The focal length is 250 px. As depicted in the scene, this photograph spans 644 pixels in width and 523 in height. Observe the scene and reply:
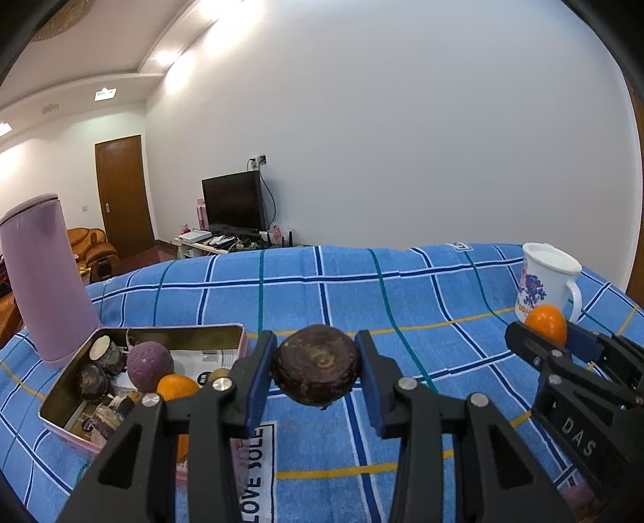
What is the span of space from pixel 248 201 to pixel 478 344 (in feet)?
5.674

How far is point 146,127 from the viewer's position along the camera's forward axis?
9.354 feet

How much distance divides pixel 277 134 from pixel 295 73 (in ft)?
1.563

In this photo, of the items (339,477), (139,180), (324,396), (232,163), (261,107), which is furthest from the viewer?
(139,180)

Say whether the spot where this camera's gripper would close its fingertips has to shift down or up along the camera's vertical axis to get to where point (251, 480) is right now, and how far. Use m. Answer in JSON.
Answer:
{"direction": "down", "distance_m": 0.104}

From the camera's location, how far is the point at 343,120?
119.5 cm

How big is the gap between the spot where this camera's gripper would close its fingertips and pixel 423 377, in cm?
13.4

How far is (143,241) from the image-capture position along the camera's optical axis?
3.477 meters

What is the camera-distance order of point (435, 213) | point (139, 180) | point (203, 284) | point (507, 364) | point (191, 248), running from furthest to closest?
point (139, 180) > point (191, 248) > point (435, 213) > point (203, 284) > point (507, 364)

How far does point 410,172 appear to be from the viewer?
3.640 ft

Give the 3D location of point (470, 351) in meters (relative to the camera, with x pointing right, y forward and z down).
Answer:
(0.166, 0.217, 0.081)

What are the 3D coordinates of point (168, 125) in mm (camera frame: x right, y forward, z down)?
(-1934, 2368, -1970)

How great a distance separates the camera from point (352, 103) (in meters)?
1.120

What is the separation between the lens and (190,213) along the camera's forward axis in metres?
2.593

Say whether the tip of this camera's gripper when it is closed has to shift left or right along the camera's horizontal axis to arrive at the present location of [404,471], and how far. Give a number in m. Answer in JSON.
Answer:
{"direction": "right", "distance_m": 0.023}

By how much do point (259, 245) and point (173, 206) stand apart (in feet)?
6.977

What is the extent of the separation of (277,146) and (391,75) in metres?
0.908

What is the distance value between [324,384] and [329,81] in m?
1.588

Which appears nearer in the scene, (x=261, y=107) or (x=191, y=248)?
(x=261, y=107)

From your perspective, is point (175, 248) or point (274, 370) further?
point (175, 248)

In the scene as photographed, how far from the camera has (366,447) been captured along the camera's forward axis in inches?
5.48

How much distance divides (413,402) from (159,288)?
1.153 ft

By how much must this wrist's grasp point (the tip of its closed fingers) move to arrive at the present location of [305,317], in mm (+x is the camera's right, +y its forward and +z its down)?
(-11, 159, 15)

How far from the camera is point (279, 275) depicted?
0.321 meters

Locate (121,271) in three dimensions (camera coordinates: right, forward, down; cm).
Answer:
(-276.9, 272.5, -5.8)

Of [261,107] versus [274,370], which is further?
[261,107]

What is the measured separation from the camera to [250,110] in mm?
1539
